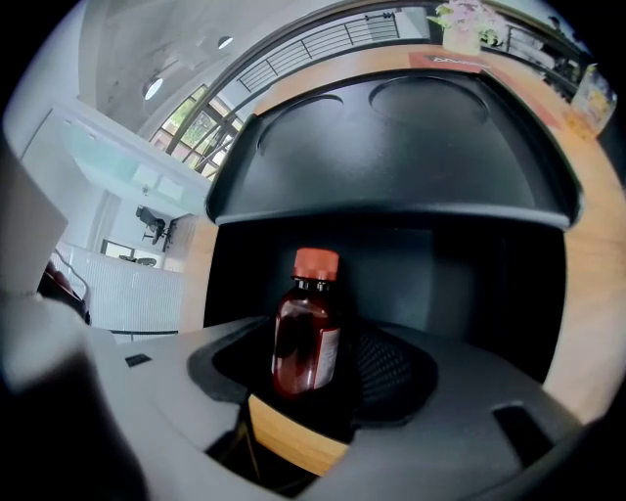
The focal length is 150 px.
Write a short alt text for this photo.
A wide-angle gripper view of a dark red bottle in front of a black container on a wooden surface.
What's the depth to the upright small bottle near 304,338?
The upright small bottle near 304,338 sits about 7 cm away.
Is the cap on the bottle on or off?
On
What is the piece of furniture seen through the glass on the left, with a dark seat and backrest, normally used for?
It is normally used for sitting on, such as at a desk.
